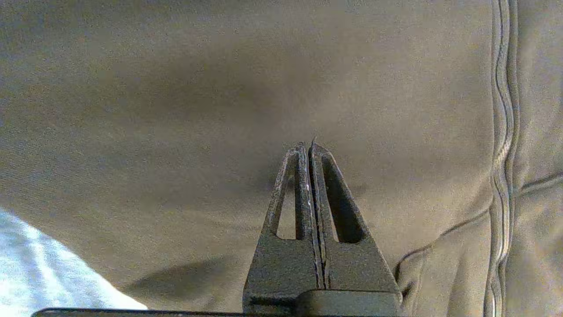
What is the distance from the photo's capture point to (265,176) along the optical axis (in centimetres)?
13.5

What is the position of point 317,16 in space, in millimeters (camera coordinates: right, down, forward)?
(16, -66, 130)

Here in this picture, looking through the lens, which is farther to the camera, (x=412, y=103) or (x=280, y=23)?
(x=412, y=103)

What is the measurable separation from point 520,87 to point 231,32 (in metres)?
0.219

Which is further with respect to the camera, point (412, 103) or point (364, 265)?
point (412, 103)

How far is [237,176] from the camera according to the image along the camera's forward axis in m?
0.128

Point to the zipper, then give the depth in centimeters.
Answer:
[501, 132], 21.0 centimeters

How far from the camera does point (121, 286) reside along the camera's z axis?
11.8 centimetres

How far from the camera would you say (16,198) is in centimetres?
10.0

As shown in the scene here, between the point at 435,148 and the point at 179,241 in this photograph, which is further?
the point at 435,148

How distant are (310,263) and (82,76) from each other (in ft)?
0.320

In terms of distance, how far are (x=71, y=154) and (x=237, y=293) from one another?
9.6 centimetres

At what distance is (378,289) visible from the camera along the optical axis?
7.0cm

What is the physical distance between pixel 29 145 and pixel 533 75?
0.994ft

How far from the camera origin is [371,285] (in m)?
0.071

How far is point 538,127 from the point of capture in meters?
0.223

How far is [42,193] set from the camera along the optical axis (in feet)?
0.332

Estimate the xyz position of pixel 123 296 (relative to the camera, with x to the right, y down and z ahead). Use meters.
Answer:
(-0.067, 0.057, 0.120)
